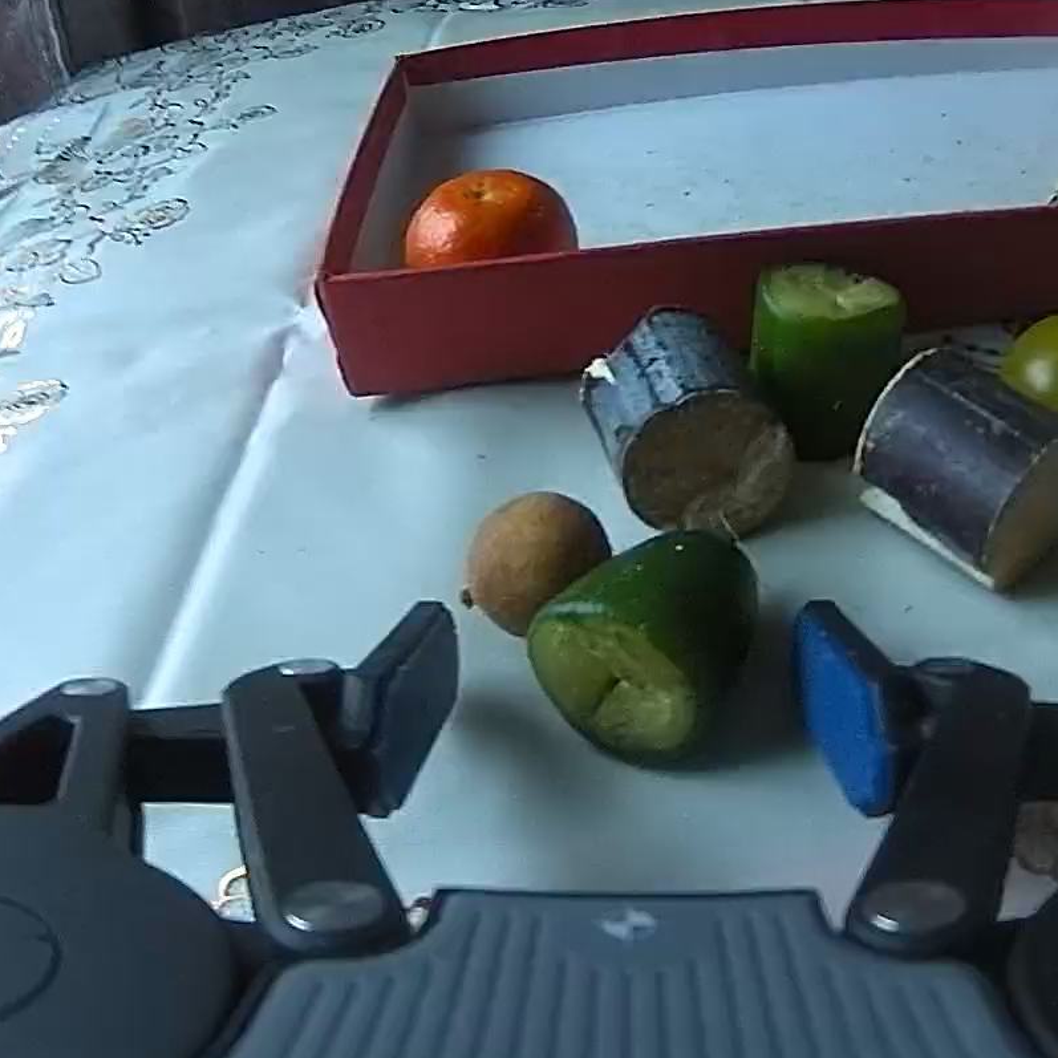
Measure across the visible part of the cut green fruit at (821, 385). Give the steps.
Real size ≈ 4.3 cm
Endpoints: (814, 460), (834, 267)
Size in pixels = sqrt((834 - 814)^2 + (460 - 267)^2) = 194 px
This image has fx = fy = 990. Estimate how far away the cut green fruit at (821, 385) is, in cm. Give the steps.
Distance from the camera = focal length * real size / size in pixels = 990 * 4.3 / 194 = 21.9 cm
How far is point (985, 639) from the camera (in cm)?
16.2
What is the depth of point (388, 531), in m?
0.203
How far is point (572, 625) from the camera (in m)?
0.146
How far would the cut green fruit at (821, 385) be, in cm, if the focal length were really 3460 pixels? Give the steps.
Distance from the camera = focal length * real size / size in pixels = 3460 * 4.3 / 194 = 76.7 cm
